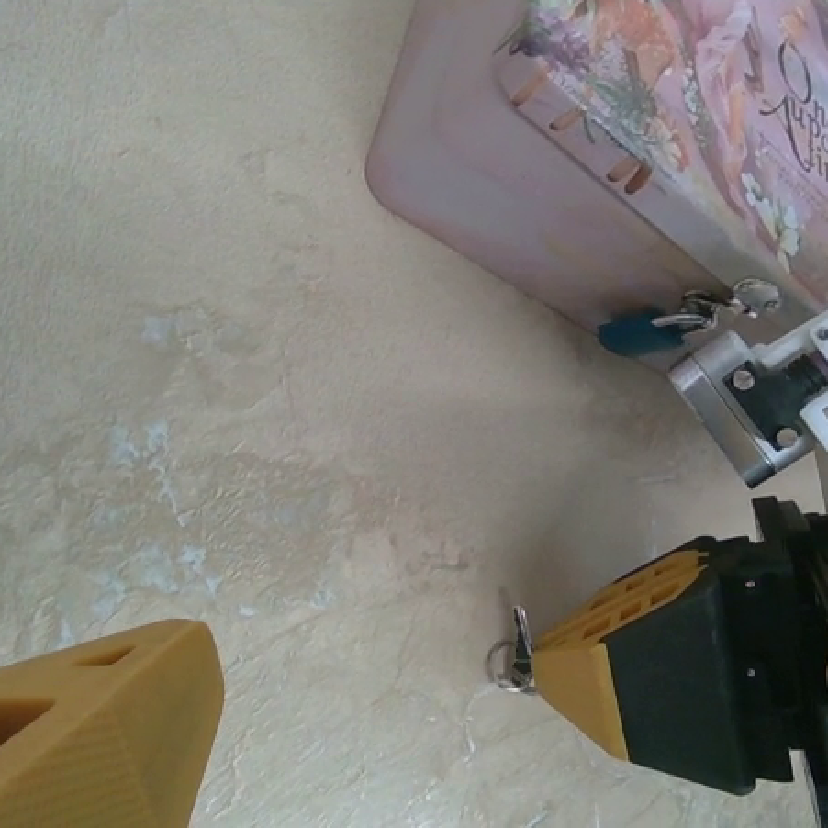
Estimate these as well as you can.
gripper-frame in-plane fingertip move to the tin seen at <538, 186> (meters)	right by 0.01, up by 0.03
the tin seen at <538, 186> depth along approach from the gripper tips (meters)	0.15
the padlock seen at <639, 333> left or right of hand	right
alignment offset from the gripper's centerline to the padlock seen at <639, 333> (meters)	right by 0.05, down by 0.03
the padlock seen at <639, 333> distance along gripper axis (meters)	0.19
